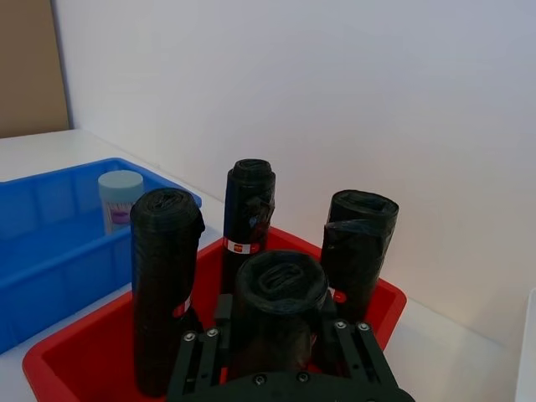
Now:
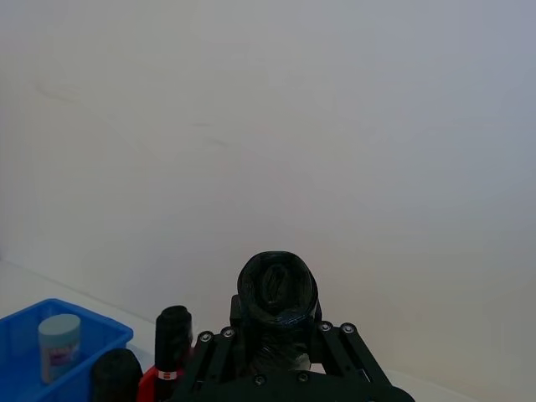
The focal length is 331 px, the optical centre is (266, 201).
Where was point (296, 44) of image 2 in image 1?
out of view
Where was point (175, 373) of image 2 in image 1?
[248, 245]
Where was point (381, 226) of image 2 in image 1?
out of view
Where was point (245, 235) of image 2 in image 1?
[352, 90]
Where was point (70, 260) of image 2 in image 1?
[141, 128]
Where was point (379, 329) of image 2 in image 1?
out of view
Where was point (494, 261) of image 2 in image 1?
out of view
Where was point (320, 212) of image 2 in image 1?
[483, 45]
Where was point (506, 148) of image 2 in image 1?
out of view
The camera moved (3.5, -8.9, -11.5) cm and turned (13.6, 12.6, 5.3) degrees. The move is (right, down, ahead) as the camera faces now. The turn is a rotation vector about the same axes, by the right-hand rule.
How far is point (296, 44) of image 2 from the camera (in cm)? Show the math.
In image 1: out of view, so can't triangulate
Estimated depth ≈ 43.5 cm
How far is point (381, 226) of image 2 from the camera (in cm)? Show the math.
In image 1: out of view, so can't triangulate
Estimated depth ≈ 42.6 cm
